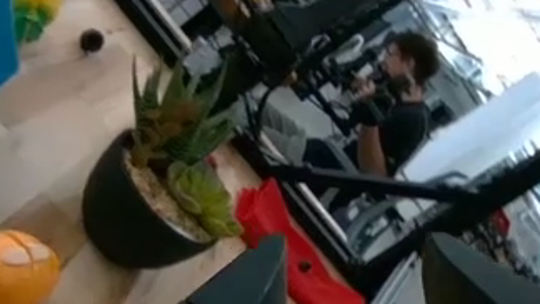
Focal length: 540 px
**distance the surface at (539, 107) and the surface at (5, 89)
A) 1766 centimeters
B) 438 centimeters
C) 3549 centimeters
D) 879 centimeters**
B

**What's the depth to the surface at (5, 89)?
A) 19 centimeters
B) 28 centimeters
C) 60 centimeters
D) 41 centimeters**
D

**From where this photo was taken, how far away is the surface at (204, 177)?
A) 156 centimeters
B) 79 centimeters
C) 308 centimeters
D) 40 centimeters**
D

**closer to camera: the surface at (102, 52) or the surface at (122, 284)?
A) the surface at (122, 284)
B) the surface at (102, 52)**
A

